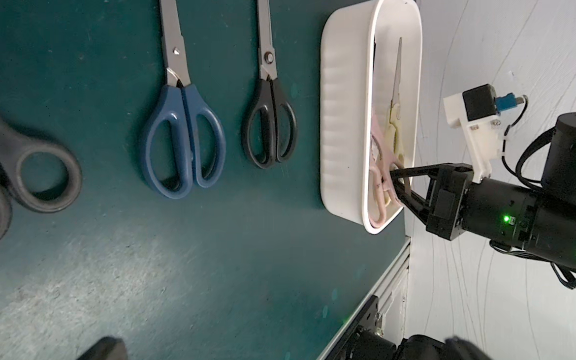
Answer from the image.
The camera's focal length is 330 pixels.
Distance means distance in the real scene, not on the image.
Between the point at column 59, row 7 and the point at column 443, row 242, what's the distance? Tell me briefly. Somewhere around 74.1 centimeters.
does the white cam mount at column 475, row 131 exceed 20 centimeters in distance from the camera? yes
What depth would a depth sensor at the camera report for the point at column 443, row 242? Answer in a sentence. It's about 71.6 centimeters away.
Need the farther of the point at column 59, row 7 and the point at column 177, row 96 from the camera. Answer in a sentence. That would be the point at column 177, row 96.
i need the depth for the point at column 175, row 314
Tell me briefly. Close to 24.6 centimeters.
